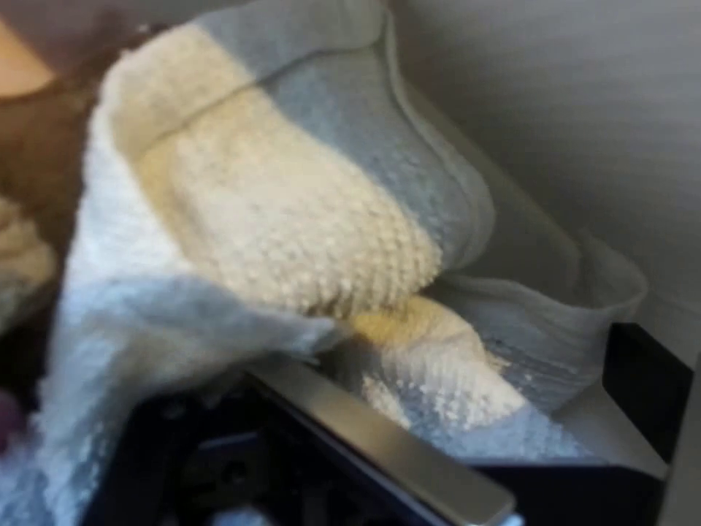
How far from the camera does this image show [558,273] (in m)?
0.196

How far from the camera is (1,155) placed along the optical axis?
4.51 inches

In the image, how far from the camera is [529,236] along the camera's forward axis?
19.4cm

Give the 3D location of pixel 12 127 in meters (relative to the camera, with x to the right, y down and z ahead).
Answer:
(-0.072, -0.029, 0.116)

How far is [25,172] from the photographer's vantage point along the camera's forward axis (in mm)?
117

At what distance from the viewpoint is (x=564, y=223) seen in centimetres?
19.4

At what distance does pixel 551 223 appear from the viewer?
0.196 metres

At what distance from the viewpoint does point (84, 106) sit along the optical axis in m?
0.123

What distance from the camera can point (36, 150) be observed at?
0.386ft

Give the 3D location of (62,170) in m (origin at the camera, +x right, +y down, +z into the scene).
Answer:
(-0.063, -0.020, 0.120)

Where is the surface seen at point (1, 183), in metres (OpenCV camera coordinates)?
(-0.073, -0.017, 0.114)

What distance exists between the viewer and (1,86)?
116mm
